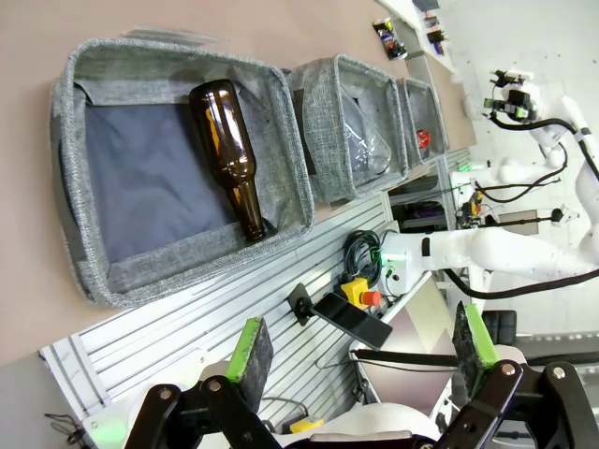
What's the camera's distance to pixel (362, 214)? Tell me briefly.
Answer:
98 cm or so.
What's the camera's distance to pixel (200, 235)? Tell me briefly.
Answer:
38 cm or so.
What's the camera's distance to pixel (460, 115)? Tell me briefly.
Answer:
199 cm or so.
What's the camera's distance to pixel (66, 302)? Tell me briefly.
Answer:
26 cm or so.
What's the camera's distance to pixel (413, 390)? Tell me briefly.
Answer:
89 cm or so.
What's the camera's distance to pixel (111, 183)? Tell me briefly.
Answer:
30 cm or so.
Please compute the straight-line distance between pixel (413, 390) and pixel (111, 183). Tell me briefly.
Answer:
Somewhere around 95 cm.
